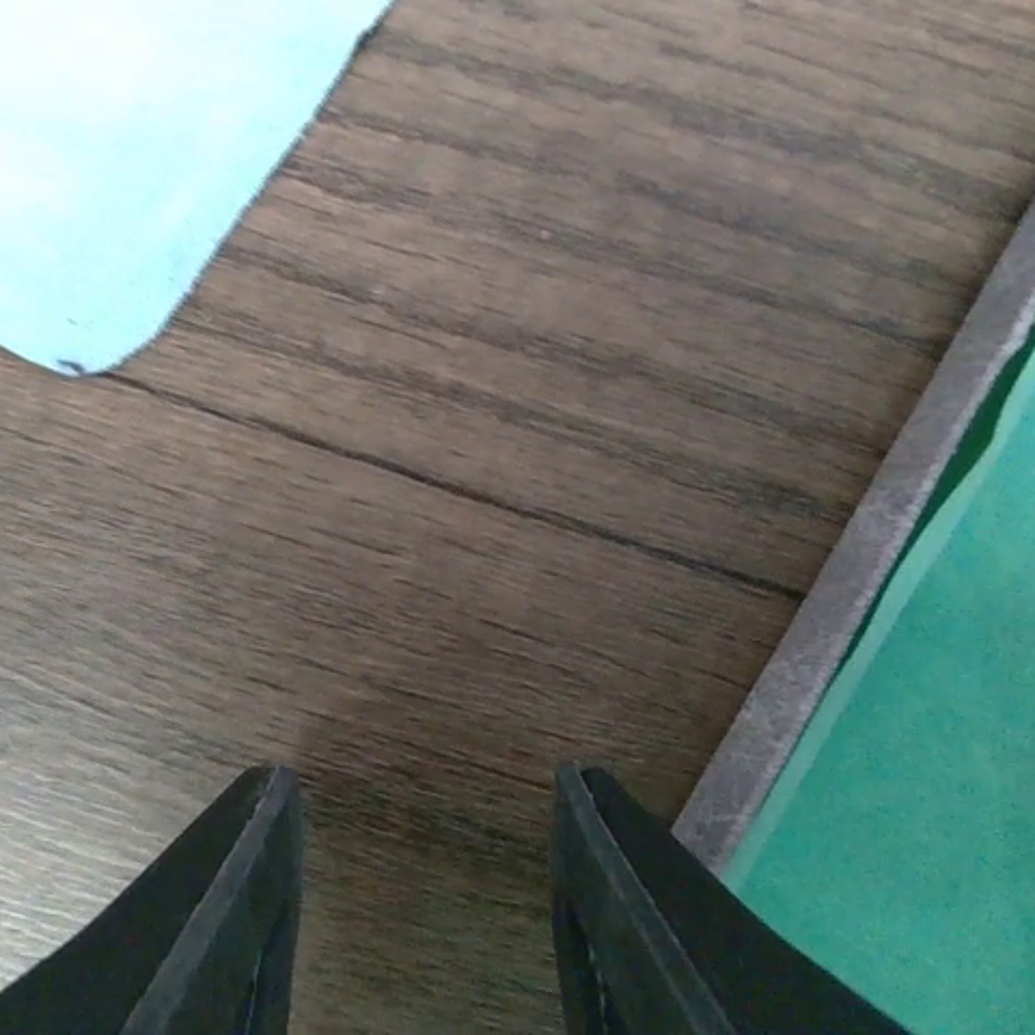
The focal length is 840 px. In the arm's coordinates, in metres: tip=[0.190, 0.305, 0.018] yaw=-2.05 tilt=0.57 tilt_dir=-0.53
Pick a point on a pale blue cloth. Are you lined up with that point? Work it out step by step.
Pale blue cloth: at (44, 162)
Spot straight below the gripper: (424, 809)
Offset right in the picture ~ -0.049 m
Offset up in the picture ~ 0.082 m
Picture right, in the arm's axes = (cos(yaw), sin(yaw)) = (cos(-2.05), sin(-2.05)) = (-0.461, -0.887)
Picture up, in the arm's axes = (-sin(yaw), cos(yaw)) = (0.887, -0.461)
Move = offset right * picture right + offset up * picture up = -0.049 * (-0.461, -0.887) + 0.082 * (0.887, -0.461) = (0.095, 0.006) m
Goal = tip + move = (0.190, 0.305) + (0.095, 0.006) = (0.285, 0.311) m
Distance to move = sqrt(0.095**2 + 0.006**2) = 0.095 m
Lined up (within 0.02 m)? 0.095 >= 0.02, so no
